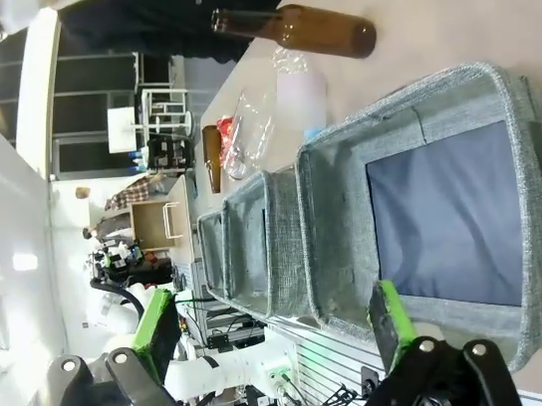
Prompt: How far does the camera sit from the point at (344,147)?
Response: 43.6 cm.

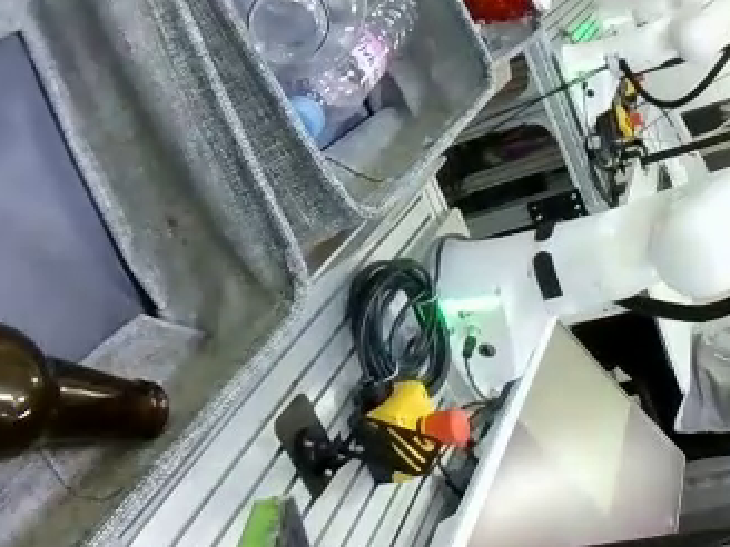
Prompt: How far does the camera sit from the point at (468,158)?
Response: 258.3 cm.

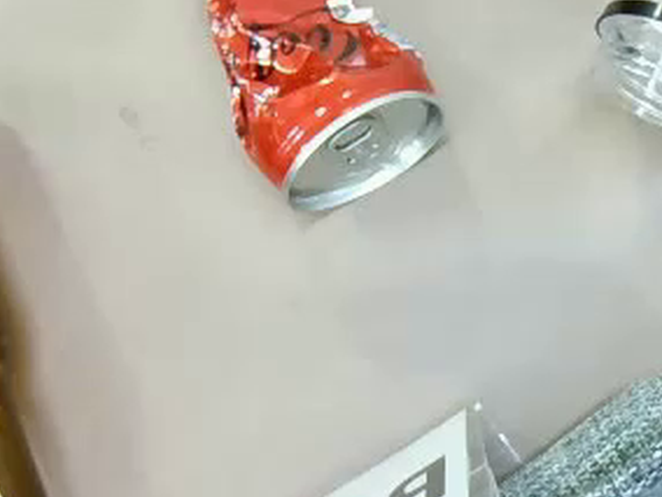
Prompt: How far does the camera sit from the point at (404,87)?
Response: 21.8 cm.

